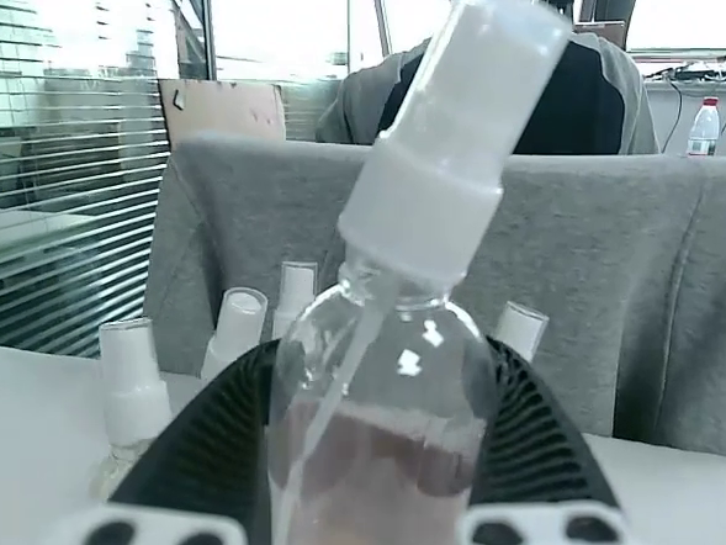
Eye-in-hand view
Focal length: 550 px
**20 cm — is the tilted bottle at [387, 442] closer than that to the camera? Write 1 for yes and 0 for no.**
1

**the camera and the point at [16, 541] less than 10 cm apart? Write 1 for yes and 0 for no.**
0

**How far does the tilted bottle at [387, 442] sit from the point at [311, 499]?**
approx. 2 cm

